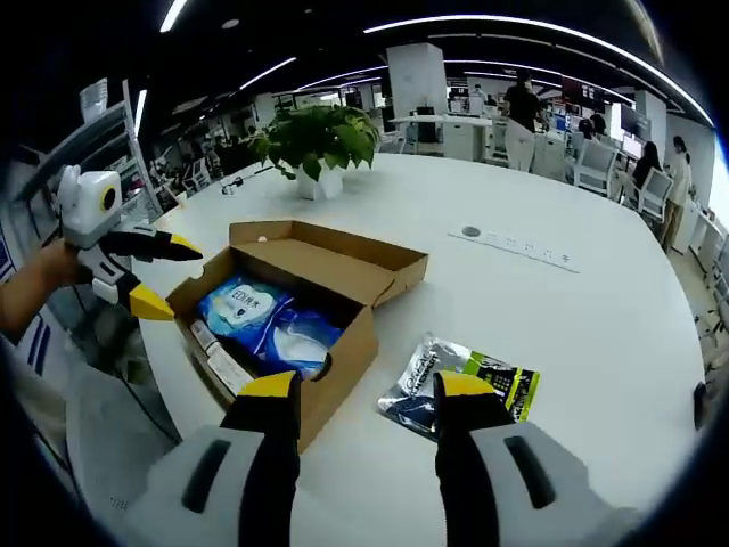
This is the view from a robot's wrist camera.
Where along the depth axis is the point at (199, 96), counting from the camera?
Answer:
3611 millimetres
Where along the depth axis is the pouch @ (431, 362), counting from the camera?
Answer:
259 millimetres
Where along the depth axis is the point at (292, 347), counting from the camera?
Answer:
242 millimetres
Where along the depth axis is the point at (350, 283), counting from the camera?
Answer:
286 millimetres
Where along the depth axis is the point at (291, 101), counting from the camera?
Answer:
5038 millimetres
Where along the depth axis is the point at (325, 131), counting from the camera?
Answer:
547 millimetres
